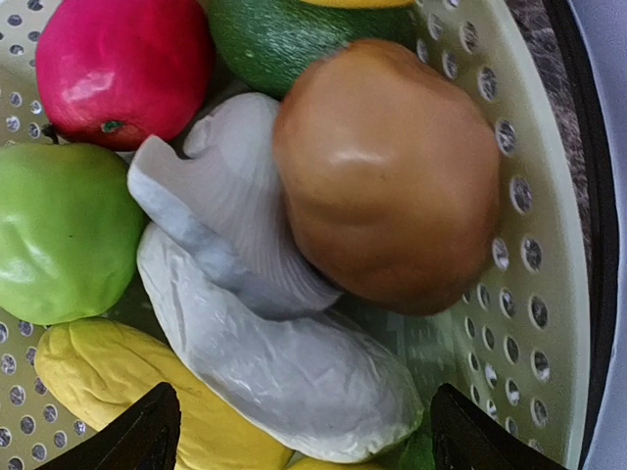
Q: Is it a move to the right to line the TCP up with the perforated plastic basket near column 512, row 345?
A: yes
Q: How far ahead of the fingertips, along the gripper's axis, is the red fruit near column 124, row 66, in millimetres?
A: Around 40 mm to go.
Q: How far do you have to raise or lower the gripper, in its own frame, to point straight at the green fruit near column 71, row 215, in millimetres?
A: Shift 55 mm up.
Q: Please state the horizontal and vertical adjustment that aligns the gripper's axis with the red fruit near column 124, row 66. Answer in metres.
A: Shift 0.058 m left and 0.098 m up.
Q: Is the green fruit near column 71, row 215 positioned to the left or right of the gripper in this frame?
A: Left, as far as I can tell.
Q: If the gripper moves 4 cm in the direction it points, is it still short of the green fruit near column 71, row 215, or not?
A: no
